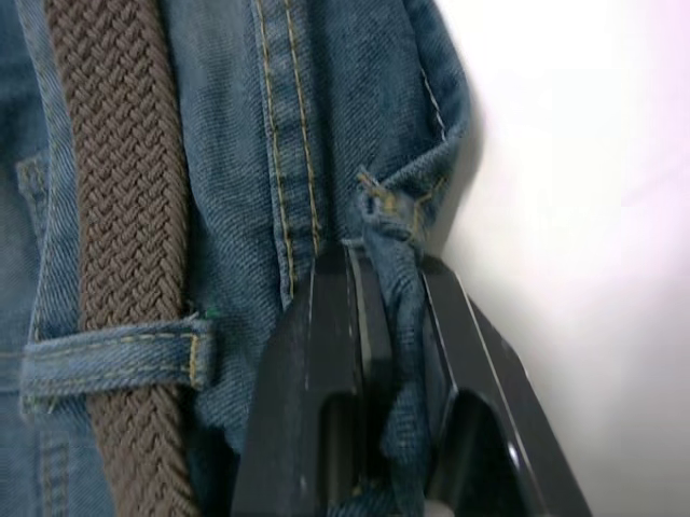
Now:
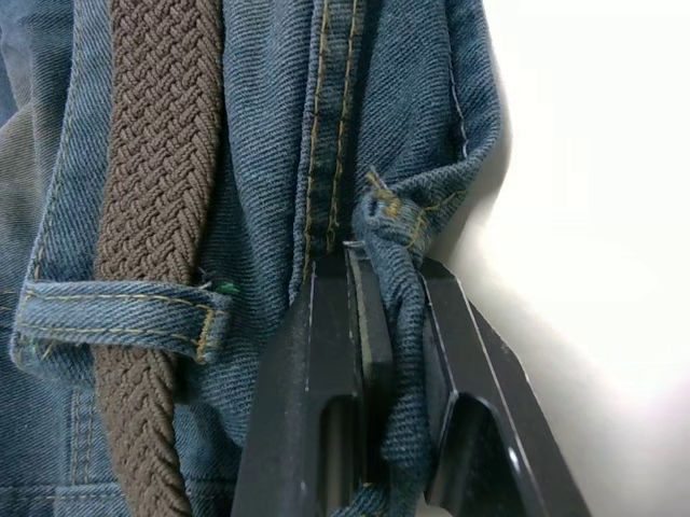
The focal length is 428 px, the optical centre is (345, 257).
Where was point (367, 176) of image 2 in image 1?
moved
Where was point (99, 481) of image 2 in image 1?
out of view
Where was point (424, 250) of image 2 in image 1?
on the gripper
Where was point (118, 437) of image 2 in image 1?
moved
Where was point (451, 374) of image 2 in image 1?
on the gripper
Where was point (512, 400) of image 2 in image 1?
on the gripper
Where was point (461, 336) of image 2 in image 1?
on the gripper
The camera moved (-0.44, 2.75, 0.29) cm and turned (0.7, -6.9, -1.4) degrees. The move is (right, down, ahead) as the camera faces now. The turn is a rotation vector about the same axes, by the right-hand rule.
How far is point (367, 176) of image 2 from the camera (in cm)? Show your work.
Match in image 1: it moved, so can't triangulate
Depth ≈ 8.8 cm
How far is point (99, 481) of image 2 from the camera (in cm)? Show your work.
Match in image 1: out of view, so can't triangulate
Depth ≈ 10.4 cm
